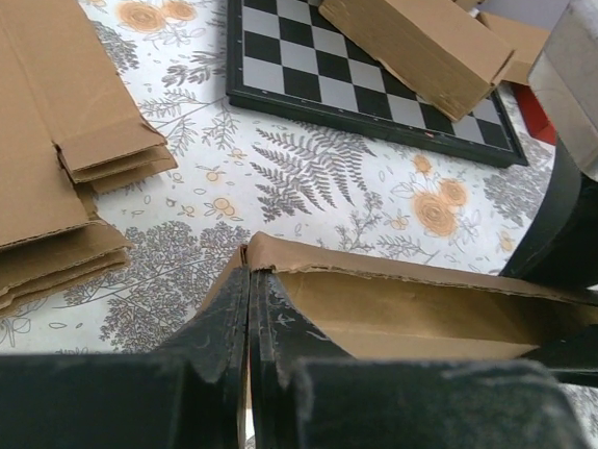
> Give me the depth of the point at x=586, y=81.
Approximately 10.3cm.
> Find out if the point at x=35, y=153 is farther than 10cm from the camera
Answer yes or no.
Yes.
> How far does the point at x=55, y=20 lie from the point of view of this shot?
Approximately 30.9cm.
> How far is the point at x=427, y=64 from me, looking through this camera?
Approximately 43.0cm.
